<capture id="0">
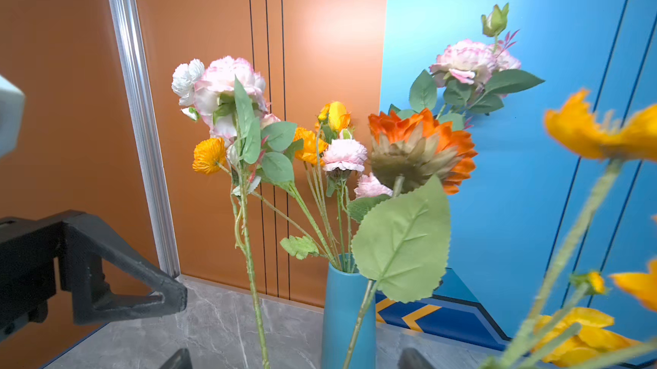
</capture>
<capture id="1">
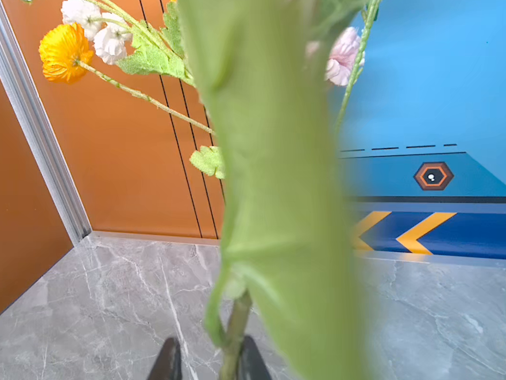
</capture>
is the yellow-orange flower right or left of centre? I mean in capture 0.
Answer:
right
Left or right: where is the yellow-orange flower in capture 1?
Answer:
left
